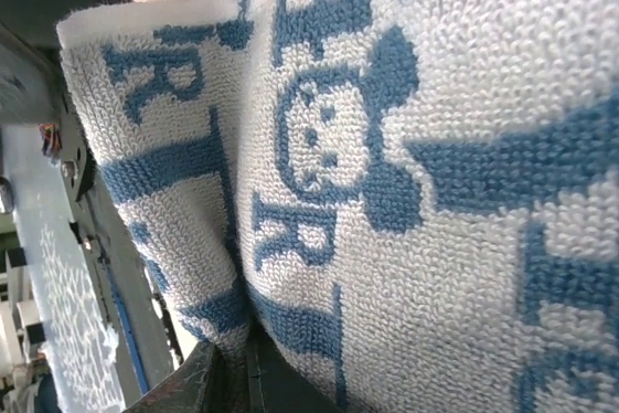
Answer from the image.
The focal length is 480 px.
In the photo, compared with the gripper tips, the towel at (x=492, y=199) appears higher.
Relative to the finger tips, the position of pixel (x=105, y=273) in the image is higher.
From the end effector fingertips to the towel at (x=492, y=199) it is 9.9 centimeters.
